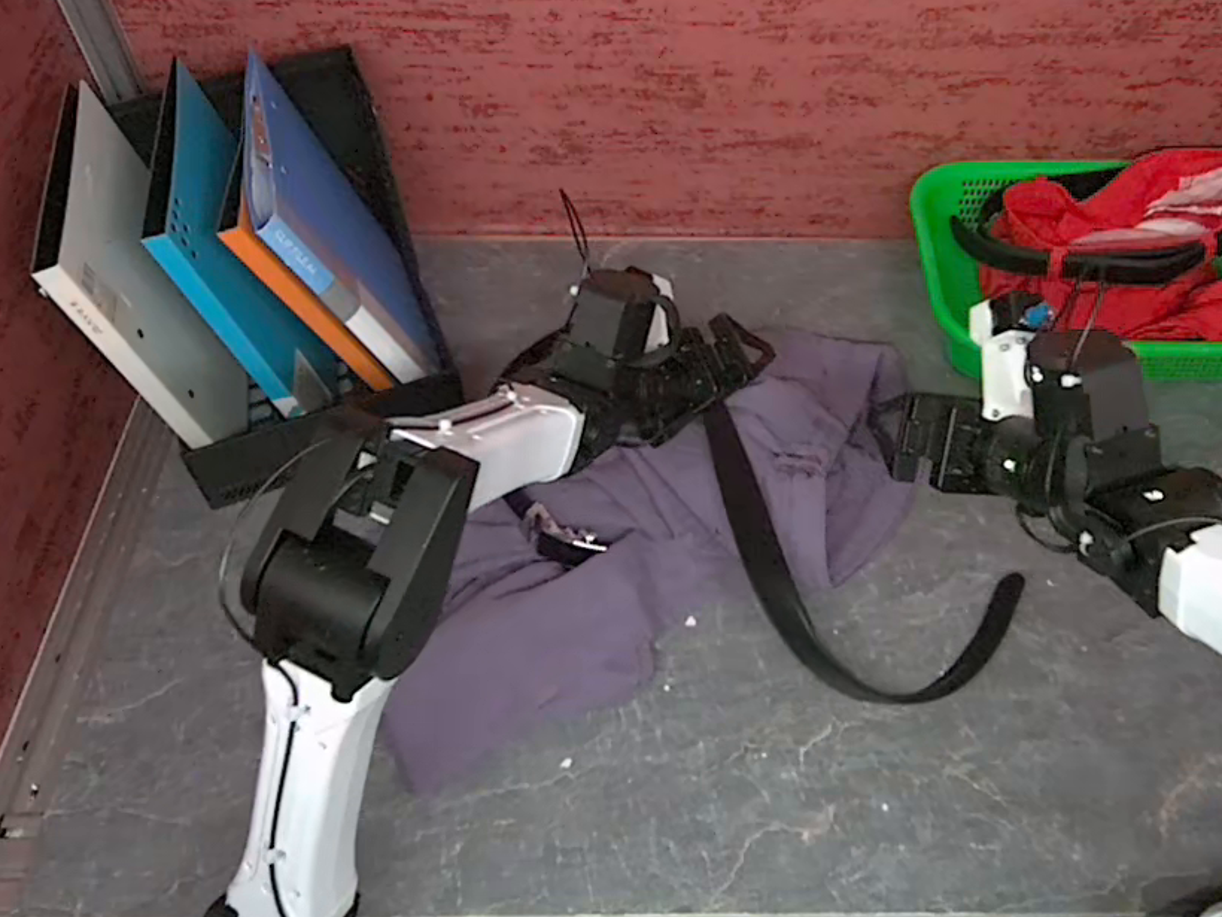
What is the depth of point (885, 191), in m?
1.208
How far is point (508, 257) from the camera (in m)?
1.221
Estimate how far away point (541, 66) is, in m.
1.084
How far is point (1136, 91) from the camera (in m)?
1.105
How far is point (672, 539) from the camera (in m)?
0.959
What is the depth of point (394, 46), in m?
1.060
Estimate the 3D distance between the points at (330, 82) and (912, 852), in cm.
84.4
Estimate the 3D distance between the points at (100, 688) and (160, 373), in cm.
27.0
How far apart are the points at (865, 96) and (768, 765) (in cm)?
65.7
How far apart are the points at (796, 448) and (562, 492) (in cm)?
22.0
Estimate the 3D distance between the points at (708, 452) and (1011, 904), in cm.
42.0
